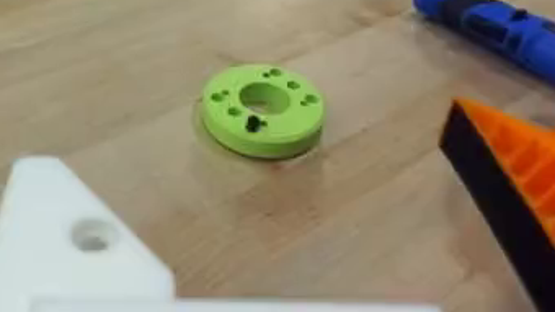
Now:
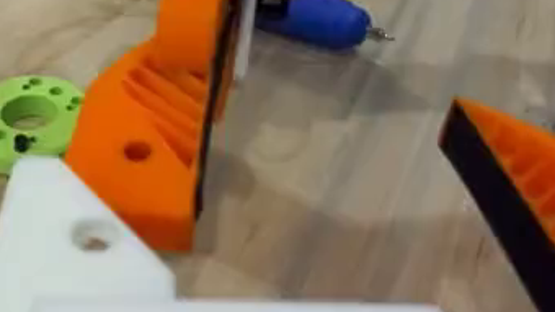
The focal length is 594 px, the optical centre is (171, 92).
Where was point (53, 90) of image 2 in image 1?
[289, 83]
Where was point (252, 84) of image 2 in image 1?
hidden
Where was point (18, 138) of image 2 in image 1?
[251, 118]
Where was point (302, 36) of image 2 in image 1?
out of view
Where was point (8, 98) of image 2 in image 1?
[249, 82]
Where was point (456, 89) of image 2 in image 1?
out of view
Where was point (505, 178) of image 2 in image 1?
on the gripper
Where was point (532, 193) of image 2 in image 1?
on the gripper
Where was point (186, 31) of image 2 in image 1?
moved
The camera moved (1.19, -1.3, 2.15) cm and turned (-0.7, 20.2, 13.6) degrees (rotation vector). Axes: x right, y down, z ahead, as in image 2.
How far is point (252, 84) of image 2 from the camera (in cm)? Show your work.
In image 1: hidden, so can't triangulate
Estimated depth ≈ 48.8 cm
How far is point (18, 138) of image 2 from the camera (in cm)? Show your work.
In image 1: (251, 118)
Lens distortion: small
With the camera's turn undone = (251, 118) rotated by (0.7, -20.2, -13.6) degrees = (44, 116)
Disparity in x = 44 - 18 = 26 px
Pixels from centre = 44 - 171 = -127 px
Depth = (focal length · move right - pixels from centre · move ahead) / disparity = (594 · 1.19 - (-127) · 2.15) / 26 = (706.86 - (-273.05)) / 26 = 979.91 / 26 = 37.7 cm
